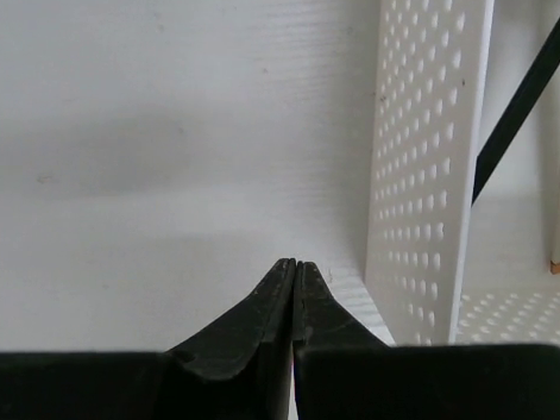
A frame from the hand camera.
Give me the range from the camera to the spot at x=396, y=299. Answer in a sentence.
It's 17.2 cm away.

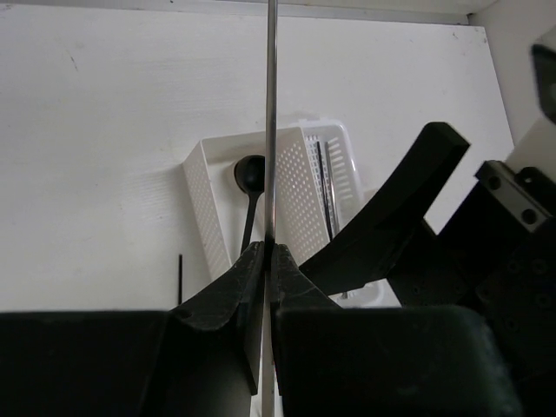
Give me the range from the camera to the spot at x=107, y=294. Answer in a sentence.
It's 37.4 cm away.

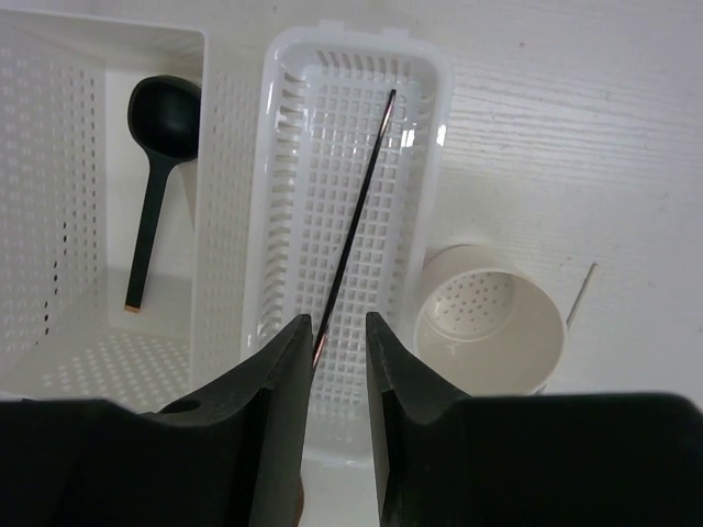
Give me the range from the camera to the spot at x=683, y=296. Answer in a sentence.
It's 28.5 cm away.

